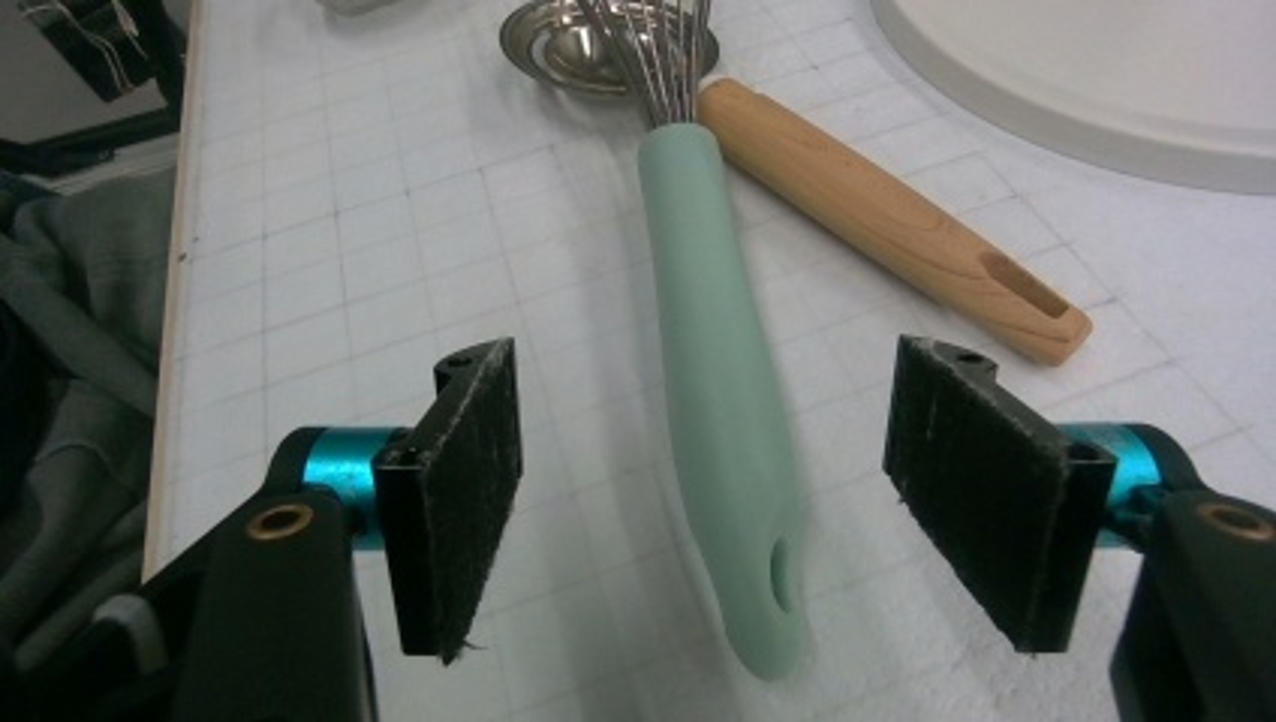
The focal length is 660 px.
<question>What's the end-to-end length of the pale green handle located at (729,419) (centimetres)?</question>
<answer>about 13.4 centimetres</answer>
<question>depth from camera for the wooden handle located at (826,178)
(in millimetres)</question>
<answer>about 170 millimetres</answer>
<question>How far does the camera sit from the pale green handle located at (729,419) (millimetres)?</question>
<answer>about 132 millimetres</answer>
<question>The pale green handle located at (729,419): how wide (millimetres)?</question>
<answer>about 24 millimetres</answer>
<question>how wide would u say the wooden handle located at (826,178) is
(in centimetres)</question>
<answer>about 2.0 centimetres</answer>
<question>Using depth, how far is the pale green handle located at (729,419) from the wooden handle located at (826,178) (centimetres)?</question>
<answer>about 7.6 centimetres</answer>
